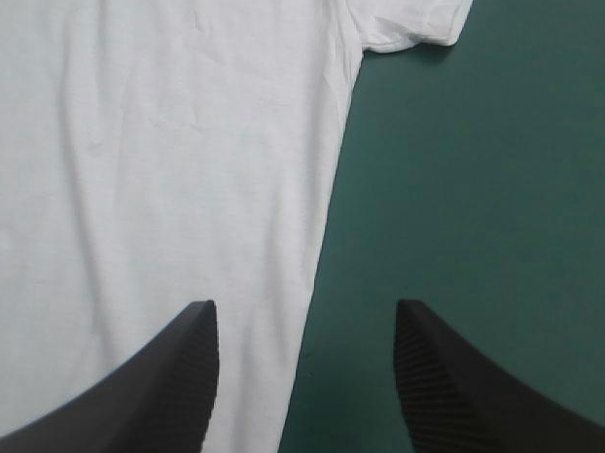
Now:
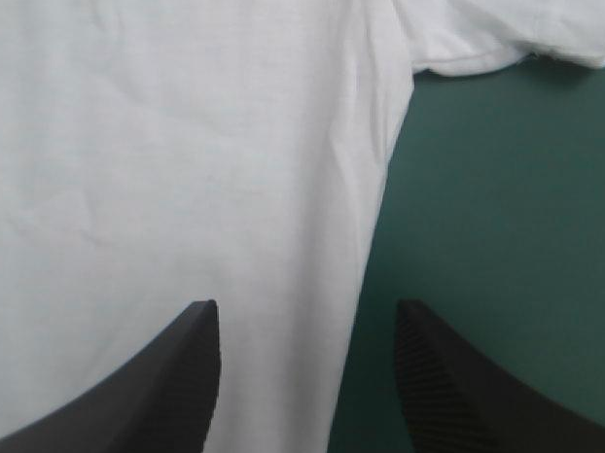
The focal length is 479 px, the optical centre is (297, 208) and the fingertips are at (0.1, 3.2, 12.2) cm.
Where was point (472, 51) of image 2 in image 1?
[389, 40]
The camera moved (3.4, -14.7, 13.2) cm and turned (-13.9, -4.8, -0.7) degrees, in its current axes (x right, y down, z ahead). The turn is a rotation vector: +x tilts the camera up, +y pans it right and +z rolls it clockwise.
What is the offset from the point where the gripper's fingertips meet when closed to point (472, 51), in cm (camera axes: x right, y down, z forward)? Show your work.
In image 1: (389, 40)
Lens distortion: small
With the camera's turn undone = (389, 40) rotated by (13.9, 4.8, 0.7) degrees = (450, -110)
Parallax in y = -110 - 51 = -161 px
Pixels from centre = -110 - 208 = -318 px
Depth = (focal length · move down - pixels from centre · move ahead) / parallax = (479 · (-14.7) - (-318) · 13.2) / (-161) = (-7041.3 - (-4197.6)) / (-161) = -2843.7 / (-161) = 17.7 cm
Right of the camera = (x - centre x) · depth / focal length = (472 - 297) · 17.7 / 479 = 6.5 cm
Down from the camera = (y - centre y) · depth / focal length = (51 - 208) · 17.7 / 479 = -5.8 cm
Offset = (right, down, depth) - fingertips = (6.5, -5.8, 17.7) - (0.1, 3.2, 12.2) = (6.4, -9.0, 5.5) cm
Is that point where the fingertips would close? no
